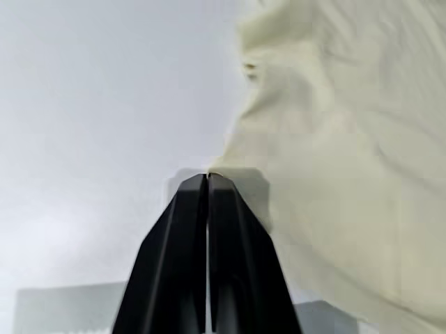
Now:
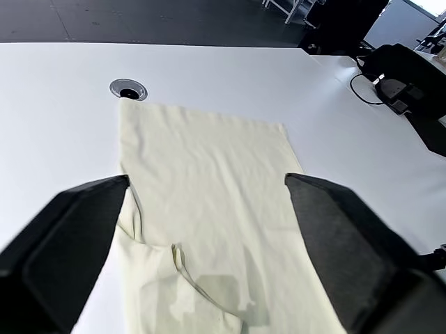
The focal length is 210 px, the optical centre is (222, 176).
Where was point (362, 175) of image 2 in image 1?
out of view
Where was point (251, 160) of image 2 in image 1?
out of view
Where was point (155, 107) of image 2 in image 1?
out of view
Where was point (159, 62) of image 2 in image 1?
out of view
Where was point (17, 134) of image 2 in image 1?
out of view
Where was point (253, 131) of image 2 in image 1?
out of view
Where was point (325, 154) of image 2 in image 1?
out of view
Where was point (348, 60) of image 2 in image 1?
out of view
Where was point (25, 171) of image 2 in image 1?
out of view
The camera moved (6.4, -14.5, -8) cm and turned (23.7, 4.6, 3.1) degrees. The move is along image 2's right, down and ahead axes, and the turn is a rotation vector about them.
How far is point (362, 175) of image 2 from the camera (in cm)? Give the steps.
In image 1: out of view, so can't triangulate
Depth by eye ~ 48.1 cm
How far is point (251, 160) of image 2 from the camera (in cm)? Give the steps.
In image 1: out of view, so can't triangulate
Depth by eye ~ 39.5 cm
